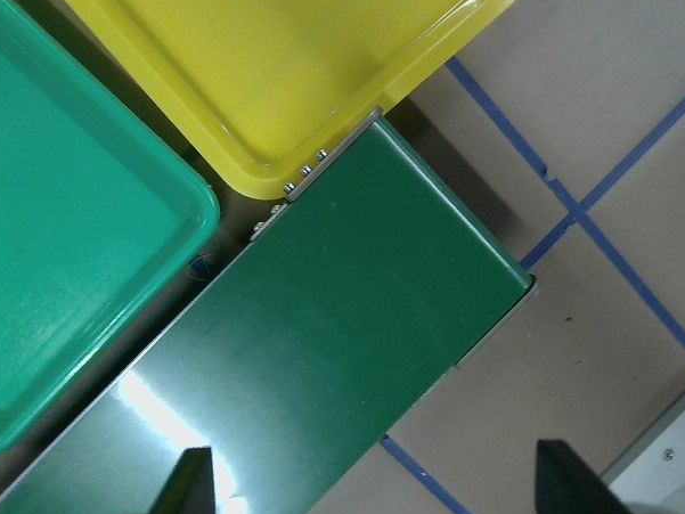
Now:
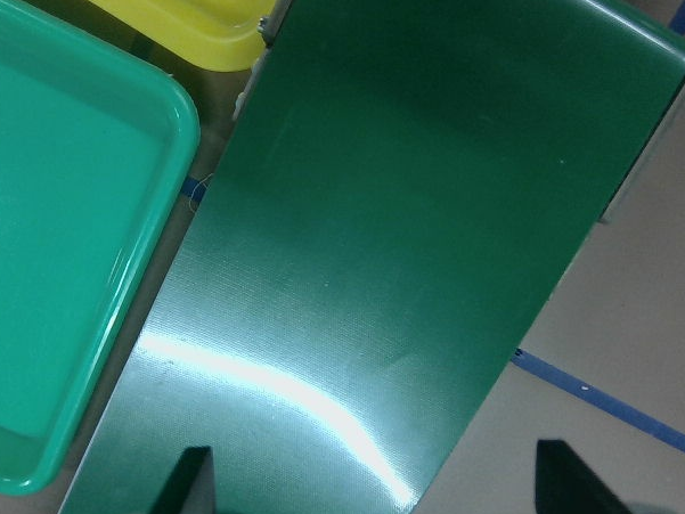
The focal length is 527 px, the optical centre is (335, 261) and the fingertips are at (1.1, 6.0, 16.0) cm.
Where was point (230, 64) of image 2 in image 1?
[254, 194]
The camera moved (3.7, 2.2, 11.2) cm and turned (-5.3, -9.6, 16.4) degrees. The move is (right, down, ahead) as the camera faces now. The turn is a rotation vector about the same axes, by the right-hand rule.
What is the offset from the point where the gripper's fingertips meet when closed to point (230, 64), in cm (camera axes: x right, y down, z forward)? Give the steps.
Same point in image 1: (254, 194)
Lens distortion: small
Without the rotation = (254, 194) rotated by (5.3, 9.6, -16.4) degrees = (319, 159)
Disparity in y = 159 - 64 = 95 px
Pixels from centre = 159 - 261 = -102 px
Depth = (focal length * move down - pixels from centre * move ahead) / disparity = (527 * 2.2 - (-102) * 11.2) / 95 = (1159.4 - (-1142.4)) / 95 = 2301.8 / 95 = 24.2 cm
Right of the camera = (x - centre x) * depth / focal length = (230 - 335) * 24.2 / 527 = -4.8 cm
Down from the camera = (y - centre y) * depth / focal length = (64 - 261) * 24.2 / 527 = -9.0 cm
From the fingertips = (right, down, depth) - fingertips = (-4.8, -9.0, 24.2) - (1.1, 6.0, 16.0) = (-5.9, -15.0, 8.2) cm
If I closed now, would that point be between the fingertips? no
